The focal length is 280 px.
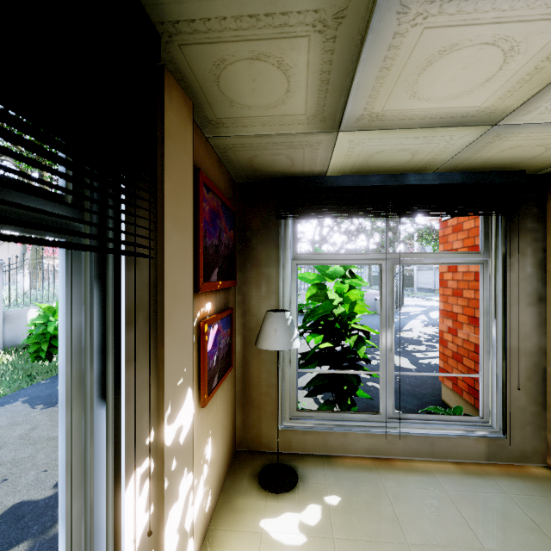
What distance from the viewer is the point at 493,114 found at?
5.50 feet

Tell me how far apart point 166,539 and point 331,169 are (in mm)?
2736

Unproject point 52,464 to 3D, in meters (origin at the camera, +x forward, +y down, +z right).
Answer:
(3.18, 2.18, -2.58)

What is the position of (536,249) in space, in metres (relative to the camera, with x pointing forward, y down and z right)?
(2.65, -0.25, 2.51)

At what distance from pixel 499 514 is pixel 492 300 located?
1.74m

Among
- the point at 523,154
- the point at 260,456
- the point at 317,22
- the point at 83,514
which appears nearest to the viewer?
the point at 83,514

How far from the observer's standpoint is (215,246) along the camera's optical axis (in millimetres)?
2027

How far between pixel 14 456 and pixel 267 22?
497cm

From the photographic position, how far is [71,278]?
832 millimetres

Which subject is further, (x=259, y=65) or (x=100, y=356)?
(x=259, y=65)

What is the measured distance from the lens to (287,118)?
5.62 feet

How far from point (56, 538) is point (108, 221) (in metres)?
3.01

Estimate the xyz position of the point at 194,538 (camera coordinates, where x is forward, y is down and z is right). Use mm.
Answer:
(1720, 1642, -508)

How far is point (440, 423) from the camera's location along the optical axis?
2736mm

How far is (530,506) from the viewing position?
2180 millimetres

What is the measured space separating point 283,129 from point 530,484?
3.60 metres

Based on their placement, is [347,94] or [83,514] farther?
[347,94]

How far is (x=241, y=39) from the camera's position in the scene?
44.8 inches

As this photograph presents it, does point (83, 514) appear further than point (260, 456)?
No

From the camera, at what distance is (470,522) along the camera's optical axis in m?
2.04

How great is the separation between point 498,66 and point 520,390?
2.83m

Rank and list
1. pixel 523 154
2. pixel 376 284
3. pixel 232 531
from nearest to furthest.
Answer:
1. pixel 232 531
2. pixel 523 154
3. pixel 376 284

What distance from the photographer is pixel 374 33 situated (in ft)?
3.64
